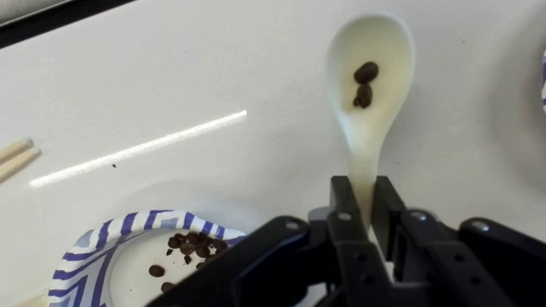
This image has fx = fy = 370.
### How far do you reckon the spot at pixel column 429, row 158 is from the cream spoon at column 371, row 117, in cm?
approx 10.4 cm

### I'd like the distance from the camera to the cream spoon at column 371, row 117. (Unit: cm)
15.3 cm from the camera.

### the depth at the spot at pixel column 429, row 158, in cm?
Looks like 23.6 cm.

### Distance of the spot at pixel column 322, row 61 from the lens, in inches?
It's 8.7 in away.

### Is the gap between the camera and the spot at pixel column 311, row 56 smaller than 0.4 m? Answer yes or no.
Yes

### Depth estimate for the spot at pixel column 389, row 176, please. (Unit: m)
It's 0.239 m away.

